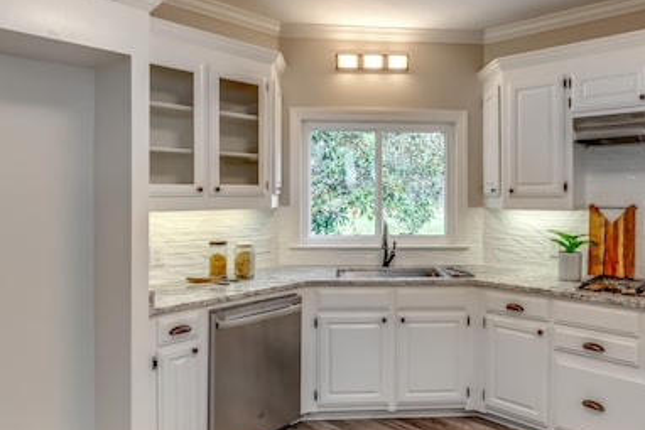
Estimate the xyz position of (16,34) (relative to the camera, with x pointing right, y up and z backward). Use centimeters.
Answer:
(-124, 74, -218)

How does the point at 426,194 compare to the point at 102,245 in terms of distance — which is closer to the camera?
the point at 102,245

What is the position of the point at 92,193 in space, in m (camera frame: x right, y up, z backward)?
(-1.22, 0.12, -2.82)

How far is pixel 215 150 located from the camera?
10.1 feet

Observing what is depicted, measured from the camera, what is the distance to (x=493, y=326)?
3.12m

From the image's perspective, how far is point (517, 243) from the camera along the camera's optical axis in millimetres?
3591

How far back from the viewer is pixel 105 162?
269 cm

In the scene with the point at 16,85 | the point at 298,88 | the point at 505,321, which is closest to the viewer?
the point at 16,85

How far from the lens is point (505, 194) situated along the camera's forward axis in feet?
10.9

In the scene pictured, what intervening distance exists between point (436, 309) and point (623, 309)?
3.59ft

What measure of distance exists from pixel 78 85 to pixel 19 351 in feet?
4.55

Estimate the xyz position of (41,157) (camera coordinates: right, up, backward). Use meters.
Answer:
(-1.40, 0.29, -2.67)

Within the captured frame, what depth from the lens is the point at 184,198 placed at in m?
2.95

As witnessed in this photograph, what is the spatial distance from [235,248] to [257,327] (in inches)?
26.9

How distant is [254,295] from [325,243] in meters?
1.02

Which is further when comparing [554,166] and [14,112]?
[554,166]

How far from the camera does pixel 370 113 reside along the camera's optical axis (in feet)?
12.3

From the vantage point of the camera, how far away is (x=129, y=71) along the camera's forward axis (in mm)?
2479

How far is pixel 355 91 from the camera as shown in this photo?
12.4ft

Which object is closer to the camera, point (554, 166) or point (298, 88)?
point (554, 166)

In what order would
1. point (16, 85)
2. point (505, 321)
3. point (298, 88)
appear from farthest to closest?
point (298, 88), point (505, 321), point (16, 85)

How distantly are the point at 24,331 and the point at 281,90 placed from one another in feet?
7.21

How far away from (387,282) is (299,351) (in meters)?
0.71
